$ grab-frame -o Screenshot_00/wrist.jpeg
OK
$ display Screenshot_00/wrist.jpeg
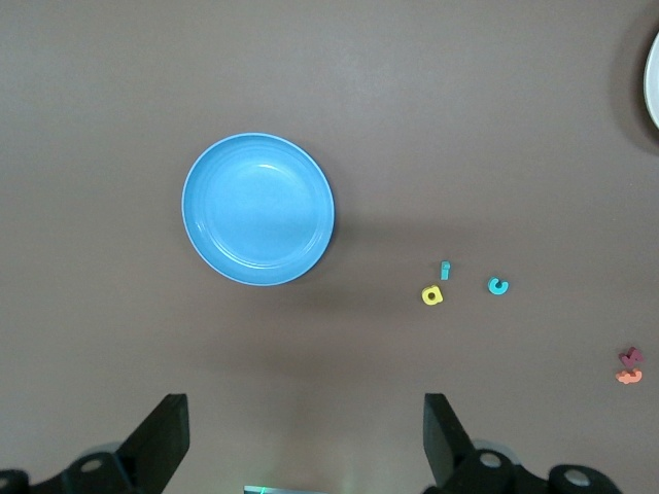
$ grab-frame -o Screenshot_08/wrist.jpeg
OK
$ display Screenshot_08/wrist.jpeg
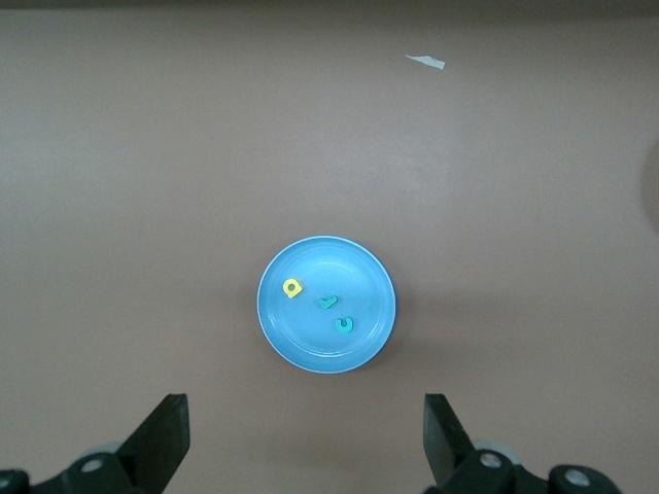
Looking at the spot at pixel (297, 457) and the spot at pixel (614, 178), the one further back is the spot at pixel (297, 457).
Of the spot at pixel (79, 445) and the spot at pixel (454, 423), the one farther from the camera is the spot at pixel (79, 445).
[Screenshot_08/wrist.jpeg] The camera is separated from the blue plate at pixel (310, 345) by 593 mm.
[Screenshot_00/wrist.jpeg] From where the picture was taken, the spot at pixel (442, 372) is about 583 mm away.
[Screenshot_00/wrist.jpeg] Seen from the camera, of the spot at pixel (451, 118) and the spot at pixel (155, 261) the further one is the spot at pixel (155, 261).
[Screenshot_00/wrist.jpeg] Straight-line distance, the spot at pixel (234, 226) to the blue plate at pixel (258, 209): 42 mm.
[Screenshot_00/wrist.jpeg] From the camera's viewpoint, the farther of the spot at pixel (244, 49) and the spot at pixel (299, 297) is the spot at pixel (299, 297).
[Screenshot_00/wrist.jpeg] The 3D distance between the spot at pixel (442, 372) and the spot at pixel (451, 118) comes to 353 mm.
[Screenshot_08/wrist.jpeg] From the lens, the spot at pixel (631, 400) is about 551 mm away.
